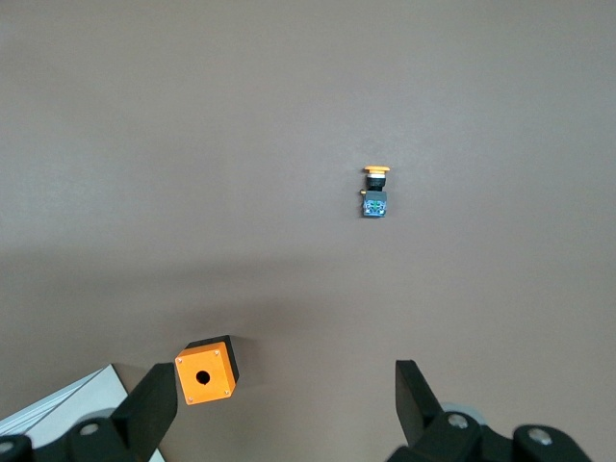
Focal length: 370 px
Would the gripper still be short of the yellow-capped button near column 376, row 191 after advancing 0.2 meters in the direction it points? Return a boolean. true
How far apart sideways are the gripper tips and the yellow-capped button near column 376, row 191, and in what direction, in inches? right by 4.6 inches
